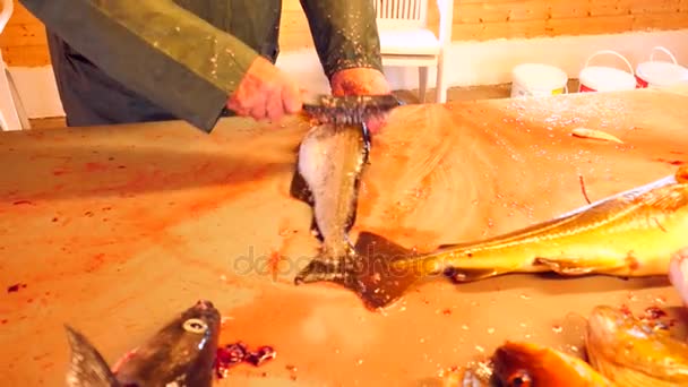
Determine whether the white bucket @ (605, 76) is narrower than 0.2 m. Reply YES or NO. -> NO.
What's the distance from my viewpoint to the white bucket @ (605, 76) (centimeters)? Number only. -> 489.4
